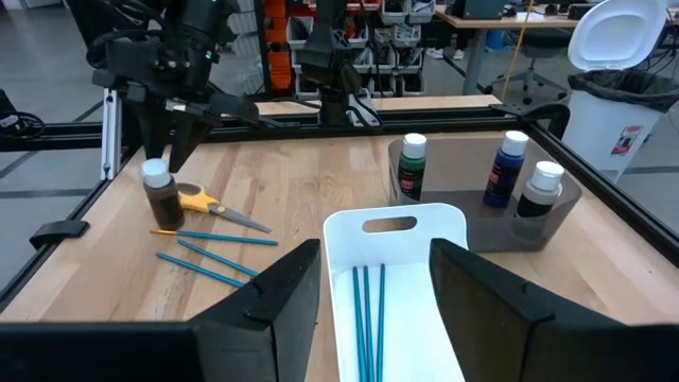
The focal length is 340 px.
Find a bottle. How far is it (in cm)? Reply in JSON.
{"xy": [159, 180], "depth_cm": 39.2}
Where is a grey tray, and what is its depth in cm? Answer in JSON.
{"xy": [460, 157], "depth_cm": 53.3}
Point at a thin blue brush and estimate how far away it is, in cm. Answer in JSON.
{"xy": [187, 244], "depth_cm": 41.5}
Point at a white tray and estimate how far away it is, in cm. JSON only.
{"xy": [420, 360], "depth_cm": 29.8}
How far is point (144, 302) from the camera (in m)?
0.350
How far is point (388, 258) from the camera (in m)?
0.378
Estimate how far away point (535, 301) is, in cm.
6.5
